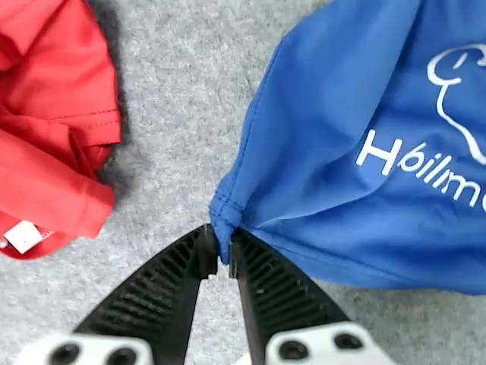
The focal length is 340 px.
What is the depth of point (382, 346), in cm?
23.4
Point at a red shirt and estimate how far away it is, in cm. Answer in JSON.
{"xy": [59, 115], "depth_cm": 18.8}
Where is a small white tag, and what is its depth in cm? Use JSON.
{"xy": [24, 236], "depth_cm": 20.6}
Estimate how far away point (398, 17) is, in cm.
15.2
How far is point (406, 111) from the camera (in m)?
0.177
